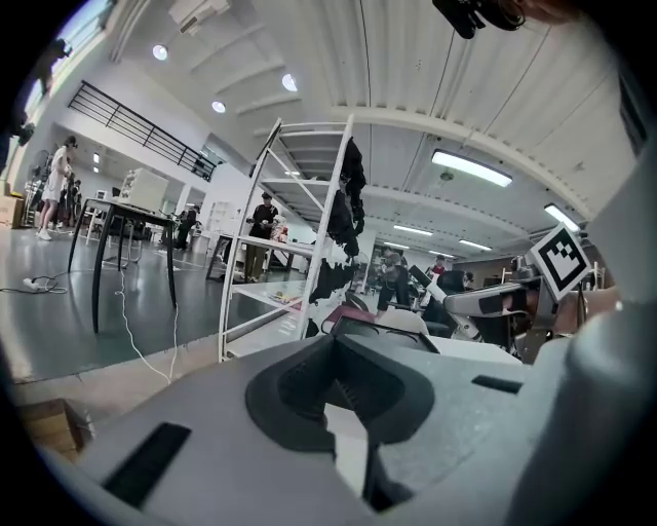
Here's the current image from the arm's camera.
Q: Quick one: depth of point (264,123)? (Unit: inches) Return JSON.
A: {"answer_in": 138.7}
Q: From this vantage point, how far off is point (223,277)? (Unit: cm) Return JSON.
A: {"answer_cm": 220.0}
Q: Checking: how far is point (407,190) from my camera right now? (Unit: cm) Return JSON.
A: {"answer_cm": 303.1}
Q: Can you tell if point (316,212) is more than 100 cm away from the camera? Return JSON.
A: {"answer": true}
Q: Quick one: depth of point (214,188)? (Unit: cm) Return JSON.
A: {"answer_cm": 448.0}
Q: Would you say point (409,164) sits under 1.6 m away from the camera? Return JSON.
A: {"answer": false}
